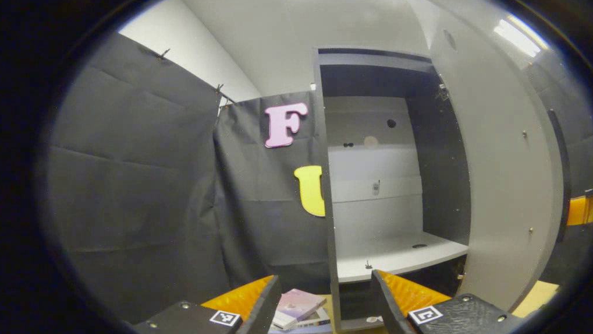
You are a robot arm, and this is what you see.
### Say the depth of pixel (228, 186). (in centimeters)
approx. 93.1 cm

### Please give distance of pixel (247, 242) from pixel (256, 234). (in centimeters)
approx. 7.2 cm

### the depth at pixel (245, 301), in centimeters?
approx. 8.4 cm

